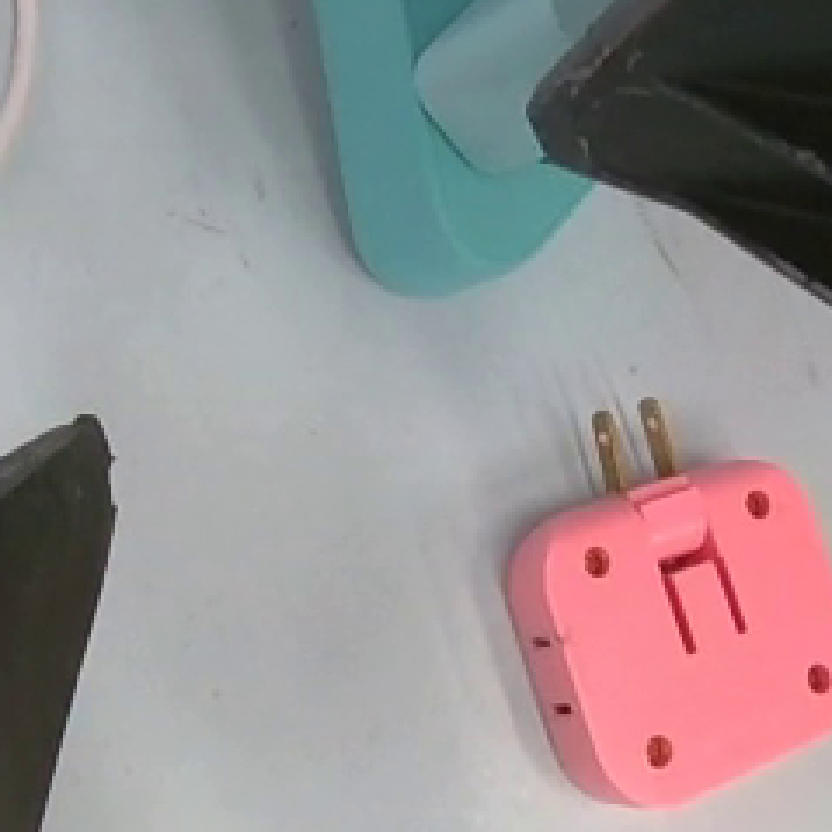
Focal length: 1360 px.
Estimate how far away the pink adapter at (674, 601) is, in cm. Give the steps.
Physical size ~ 7.3 cm
Endpoints: (614, 419), (733, 776)
Size in pixels = sqrt((733 - 614)**2 + (776 - 419)**2) = 376 px
Distance = focal length * physical size / size in pixels = 1360 * 7.3 / 376 = 26.4 cm
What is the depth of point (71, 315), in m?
0.24
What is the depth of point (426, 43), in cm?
24.1
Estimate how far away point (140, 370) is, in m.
0.24
